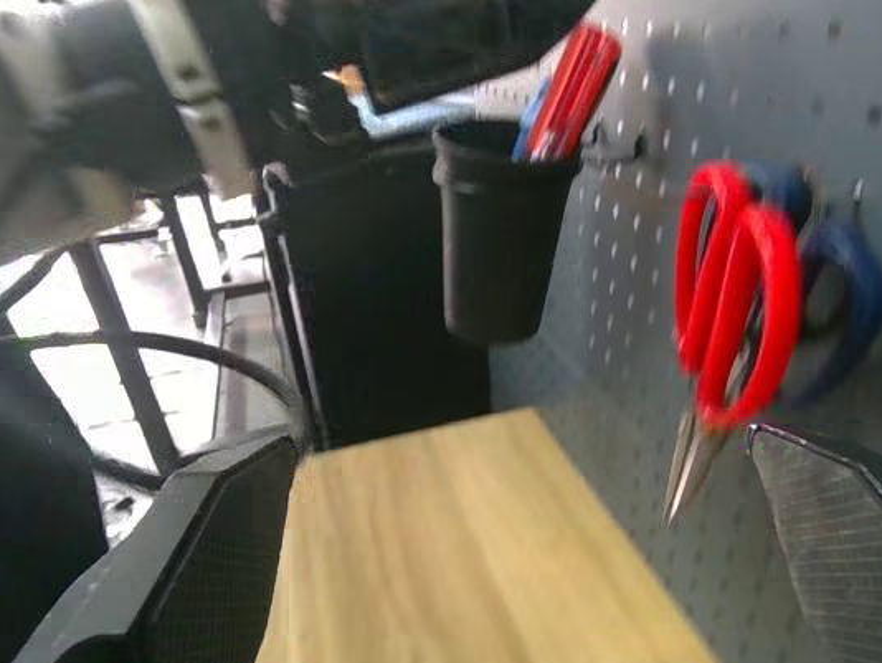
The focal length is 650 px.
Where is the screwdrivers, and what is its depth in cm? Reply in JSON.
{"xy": [572, 86], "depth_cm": 31.0}
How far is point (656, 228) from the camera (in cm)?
35.1
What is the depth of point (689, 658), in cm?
36.3
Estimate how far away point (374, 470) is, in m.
0.533
